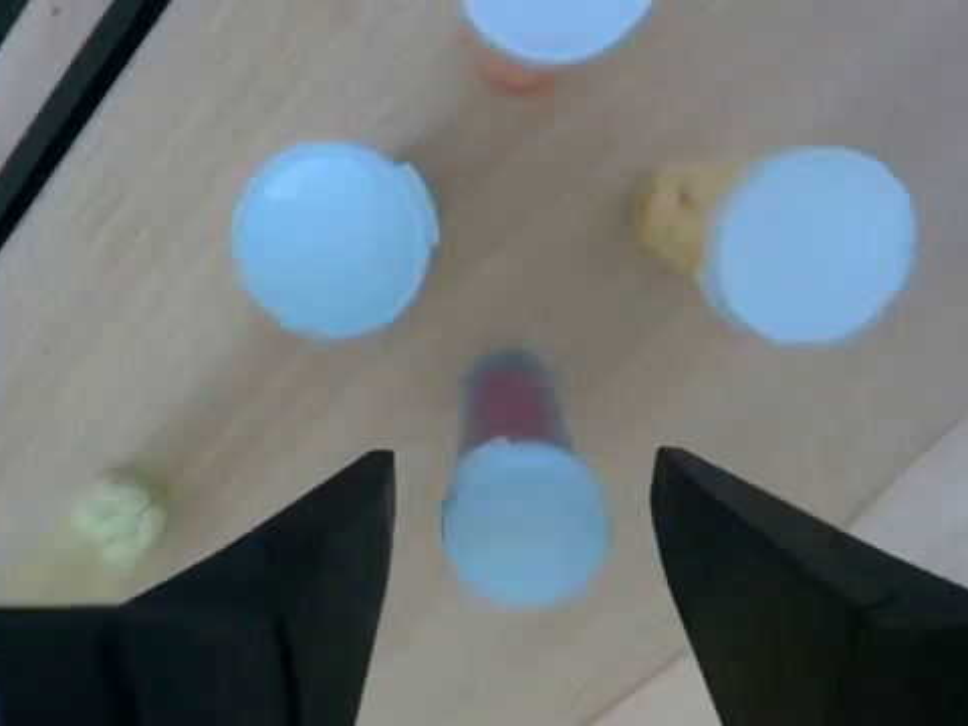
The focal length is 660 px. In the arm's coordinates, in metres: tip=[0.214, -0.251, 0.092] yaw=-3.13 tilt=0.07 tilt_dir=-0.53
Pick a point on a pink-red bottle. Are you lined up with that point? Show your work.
Pink-red bottle: pixel (519, 507)
Spot straight below the gripper: (526, 476)
Error right in the picture ≈ -0.002 m
Error up in the picture ≈ 0.001 m
Picture right, in the arm's axes = (cos(yaw), sin(yaw)) = (cos(-3.13), sin(-3.13)) = (-1.000, -0.012)
Picture up, in the arm's axes = (-sin(yaw), cos(yaw)) = (0.012, -1.000)
Move = error right × picture right + error up × picture up = -0.002 × (-1.000, -0.012) + 0.001 × (0.012, -1.000) = (0.002, -0.001) m
New position = tip + move = (0.214, -0.251) + (0.002, -0.001) = (0.216, -0.252) m
Distance to move = √(0.002² + (-0.001)²) = 0.002 m
Lined up (within 0.02 m)? 0.002 < 0.02, so yes
